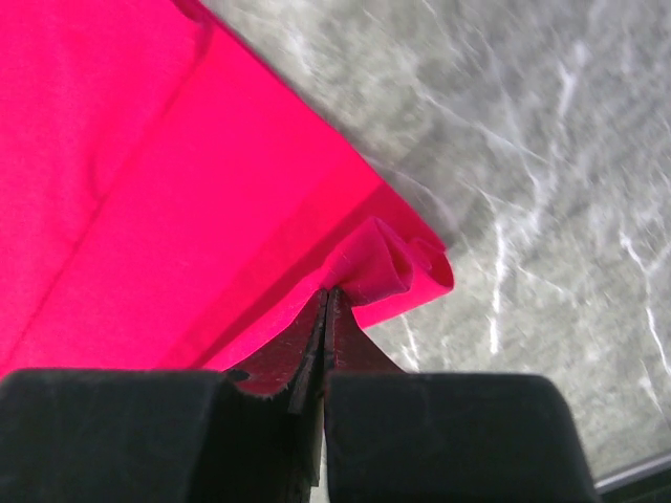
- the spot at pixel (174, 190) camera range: 0.19 m
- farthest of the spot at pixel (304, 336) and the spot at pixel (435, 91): the spot at pixel (435, 91)
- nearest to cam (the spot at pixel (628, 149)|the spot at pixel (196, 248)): the spot at pixel (628, 149)
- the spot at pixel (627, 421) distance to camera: 0.25 m
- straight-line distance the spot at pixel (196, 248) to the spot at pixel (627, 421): 0.27 m
